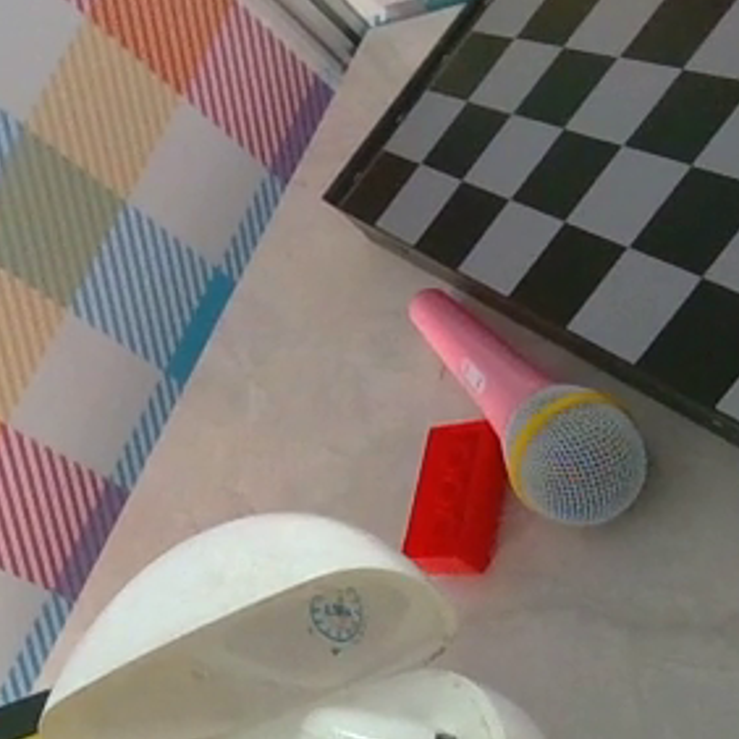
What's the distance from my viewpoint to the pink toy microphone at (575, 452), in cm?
38.2 cm
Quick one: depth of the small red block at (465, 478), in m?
0.441 m
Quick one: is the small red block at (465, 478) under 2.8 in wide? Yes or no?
Yes
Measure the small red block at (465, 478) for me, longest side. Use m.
0.067 m
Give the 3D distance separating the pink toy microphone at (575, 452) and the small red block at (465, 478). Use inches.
2.7 in
